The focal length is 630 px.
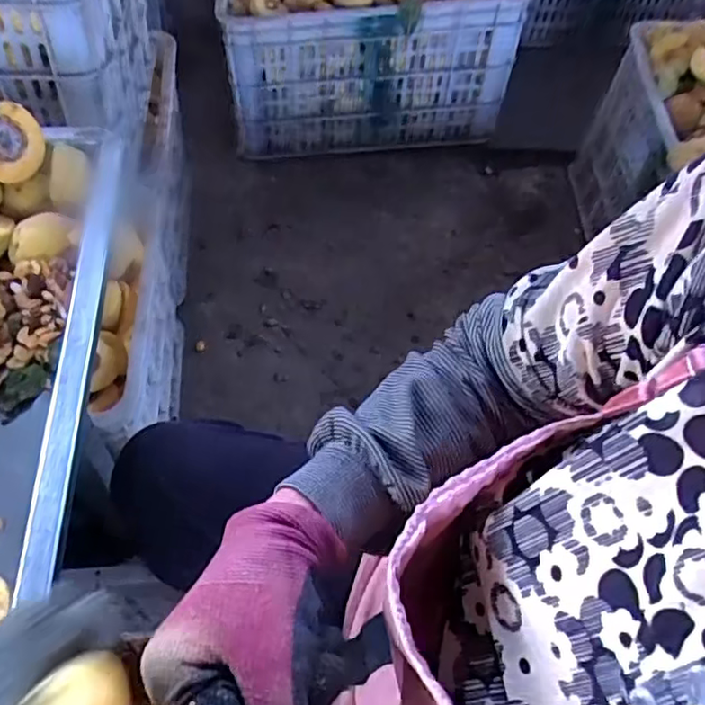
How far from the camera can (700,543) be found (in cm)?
20.5

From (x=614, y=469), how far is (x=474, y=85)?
1.140 metres

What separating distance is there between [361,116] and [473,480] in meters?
1.080

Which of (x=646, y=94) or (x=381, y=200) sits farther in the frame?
(x=381, y=200)

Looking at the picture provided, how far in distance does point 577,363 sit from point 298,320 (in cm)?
77.0

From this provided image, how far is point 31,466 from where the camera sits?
453 millimetres

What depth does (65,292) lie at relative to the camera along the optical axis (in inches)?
19.09

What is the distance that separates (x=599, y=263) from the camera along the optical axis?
0.304 metres

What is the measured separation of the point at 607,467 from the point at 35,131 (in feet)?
1.736

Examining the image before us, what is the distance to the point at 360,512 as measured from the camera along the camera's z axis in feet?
1.069

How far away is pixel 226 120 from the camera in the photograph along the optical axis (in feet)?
3.823

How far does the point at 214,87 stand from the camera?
126.5 centimetres

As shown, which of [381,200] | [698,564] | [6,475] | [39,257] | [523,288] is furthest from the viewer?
[381,200]

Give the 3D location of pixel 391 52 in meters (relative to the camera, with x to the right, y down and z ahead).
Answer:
(0.063, -0.522, 1.149)

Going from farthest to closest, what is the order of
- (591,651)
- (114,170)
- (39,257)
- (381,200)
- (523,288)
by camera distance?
(381,200), (114,170), (39,257), (523,288), (591,651)

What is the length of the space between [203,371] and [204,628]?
738 mm

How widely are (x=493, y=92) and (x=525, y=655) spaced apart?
1184 mm

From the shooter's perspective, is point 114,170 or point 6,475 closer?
point 6,475

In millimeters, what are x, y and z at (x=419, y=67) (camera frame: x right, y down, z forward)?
(114, -506, 1179)

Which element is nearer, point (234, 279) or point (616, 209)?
point (234, 279)

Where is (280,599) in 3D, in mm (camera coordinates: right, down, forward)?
(-32, 107, 263)

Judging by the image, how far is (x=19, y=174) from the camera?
542 millimetres

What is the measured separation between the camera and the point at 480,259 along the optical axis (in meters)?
1.170
